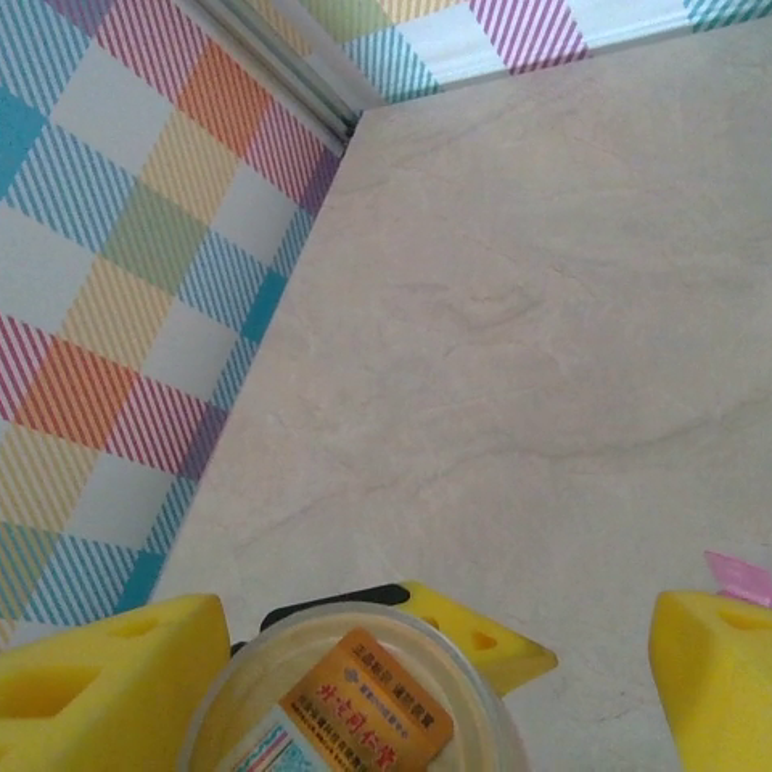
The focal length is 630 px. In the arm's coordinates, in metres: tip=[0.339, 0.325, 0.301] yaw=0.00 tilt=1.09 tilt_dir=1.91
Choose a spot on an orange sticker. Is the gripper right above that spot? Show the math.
Orange sticker: at (369, 719)
Going straight down, the gripper lands at: (441, 626)
Gap right in the picture: about -0.005 m
Gap up in the picture: about -0.012 m
Picture right, in the arm's axes = (cos(yaw), sin(yaw)) = (cos(0.00), sin(0.00)) = (1.000, 0.000)
Picture up, in the arm's axes = (-sin(yaw), cos(yaw)) = (0.000, 1.000)
Move = gap right * picture right + gap up * picture up = -0.005 * (1.000, 0.000) + (-0.012) * (0.000, 1.000) = (-0.005, -0.012) m
Target = tip + move = (0.339, 0.325) + (-0.005, -0.012) = (0.334, 0.313) m
Length of the move = sqrt((-0.005)^2 + (-0.012)^2) = 0.013 m
Lined up (within 0.02 m)? 0.013 < 0.02, so yes
